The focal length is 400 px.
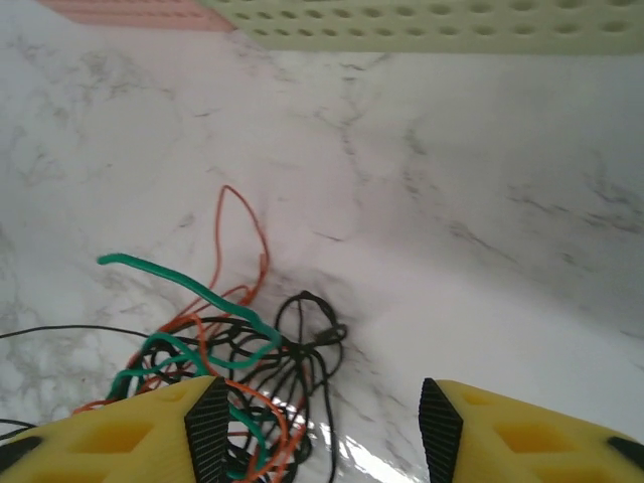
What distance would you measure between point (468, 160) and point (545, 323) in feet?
0.252

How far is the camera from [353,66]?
213mm

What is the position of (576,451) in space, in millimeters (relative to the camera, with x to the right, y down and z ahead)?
(39, 32, 61)

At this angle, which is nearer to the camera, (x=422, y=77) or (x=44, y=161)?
(x=422, y=77)

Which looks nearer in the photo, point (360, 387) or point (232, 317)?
point (360, 387)

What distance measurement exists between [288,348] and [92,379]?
6.95 inches

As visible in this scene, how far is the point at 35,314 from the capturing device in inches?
12.83

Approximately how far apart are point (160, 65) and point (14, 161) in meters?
0.197

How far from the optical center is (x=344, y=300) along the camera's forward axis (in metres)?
0.200

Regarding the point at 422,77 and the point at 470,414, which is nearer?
the point at 470,414

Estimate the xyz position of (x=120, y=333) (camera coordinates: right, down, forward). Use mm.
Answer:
(-141, 62, 275)

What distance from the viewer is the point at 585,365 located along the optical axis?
15.1 centimetres

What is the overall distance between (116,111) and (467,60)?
0.847ft

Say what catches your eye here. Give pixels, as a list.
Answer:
- cables (253, 347)

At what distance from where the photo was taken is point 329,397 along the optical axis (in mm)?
198

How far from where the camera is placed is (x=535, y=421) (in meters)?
0.070

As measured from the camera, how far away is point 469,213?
6.97 inches

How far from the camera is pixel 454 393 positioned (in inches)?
3.11
